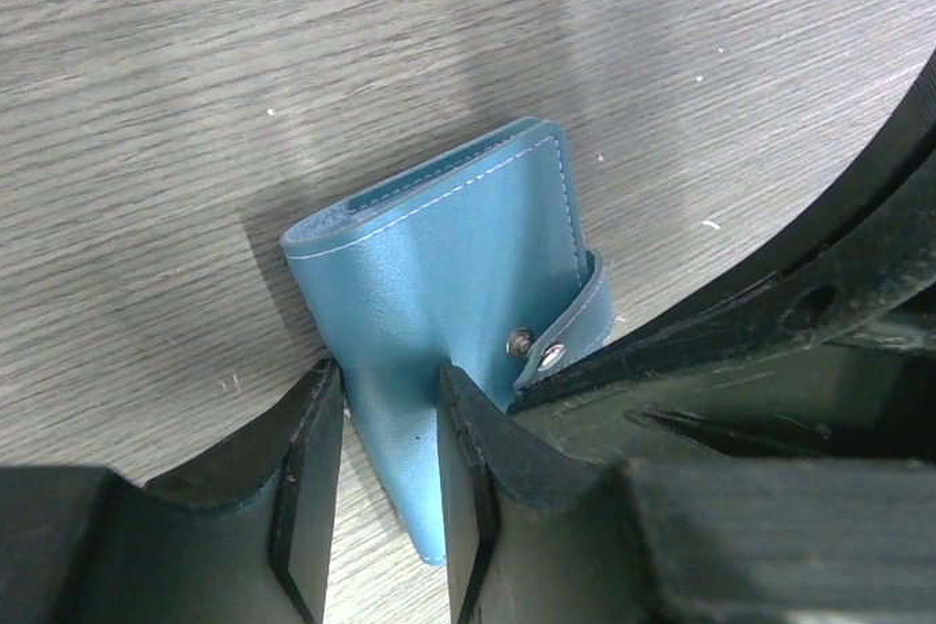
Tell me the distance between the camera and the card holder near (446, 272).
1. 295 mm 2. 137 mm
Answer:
2
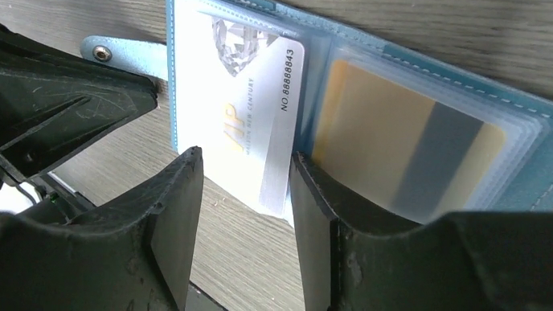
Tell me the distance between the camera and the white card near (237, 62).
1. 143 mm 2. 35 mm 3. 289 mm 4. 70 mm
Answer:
1
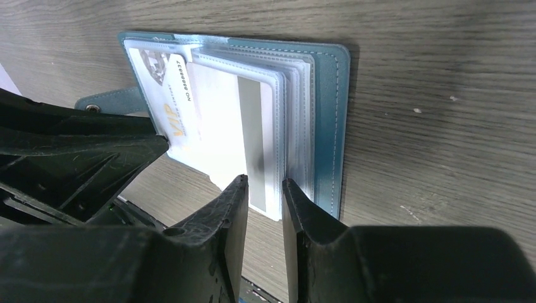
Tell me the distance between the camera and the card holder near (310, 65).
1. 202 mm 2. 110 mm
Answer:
2
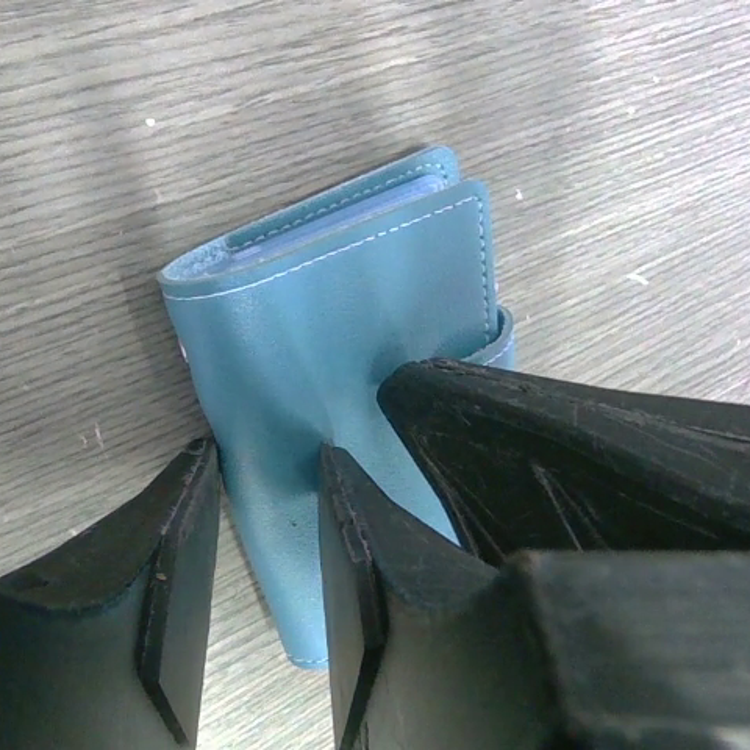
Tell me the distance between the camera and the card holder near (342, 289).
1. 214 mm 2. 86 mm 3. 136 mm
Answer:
3
